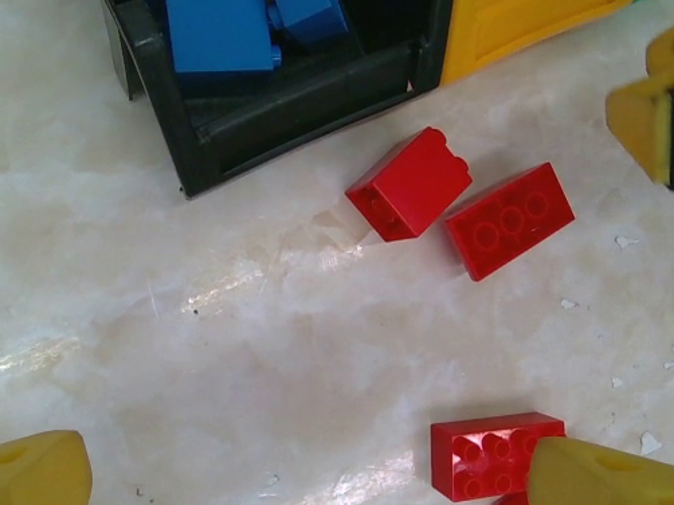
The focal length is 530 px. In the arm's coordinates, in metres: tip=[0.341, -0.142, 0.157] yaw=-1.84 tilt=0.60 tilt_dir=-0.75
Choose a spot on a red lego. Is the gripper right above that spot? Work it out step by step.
Red lego: at (402, 196)
Going straight down, the gripper lands at: (209, 367)
Offset right in the image ≈ 0.075 m
Offset up in the image ≈ 0.074 m
Image right, in the arm's axes = (cos(yaw), sin(yaw)) = (cos(-1.84), sin(-1.84)) = (-0.266, -0.964)
Image up, in the arm's axes = (-sin(yaw), cos(yaw)) = (0.964, -0.266)
Move = offset right · image right + offset up · image up = 0.075 · (-0.266, -0.964) + 0.074 · (0.964, -0.266) = (0.051, -0.092) m
Goal = tip + move = (0.341, -0.142) + (0.051, -0.092) = (0.392, -0.234) m
Length of the move = √(0.051² + (-0.092)²) = 0.105 m
Lined up (within 0.02 m)? 0.105 ≥ 0.02, so no
